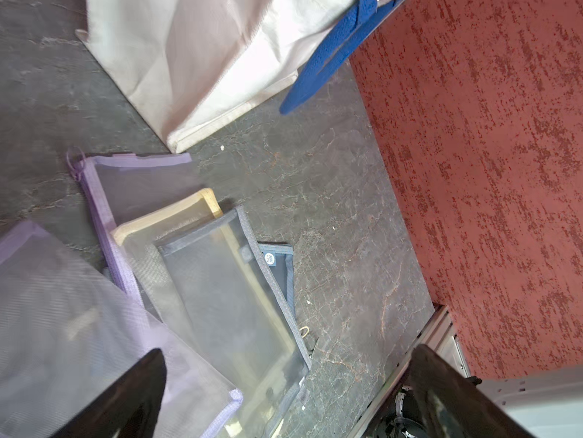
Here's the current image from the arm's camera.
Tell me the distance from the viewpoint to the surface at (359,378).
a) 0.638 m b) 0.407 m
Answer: b
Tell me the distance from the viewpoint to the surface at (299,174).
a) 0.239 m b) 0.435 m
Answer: b
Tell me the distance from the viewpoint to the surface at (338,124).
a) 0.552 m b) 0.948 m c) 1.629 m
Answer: a
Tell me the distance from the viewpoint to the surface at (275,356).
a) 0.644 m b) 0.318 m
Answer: b
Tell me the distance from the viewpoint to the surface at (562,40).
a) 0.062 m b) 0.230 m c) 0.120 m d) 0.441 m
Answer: d
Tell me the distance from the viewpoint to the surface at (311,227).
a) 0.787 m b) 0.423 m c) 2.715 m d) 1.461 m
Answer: b
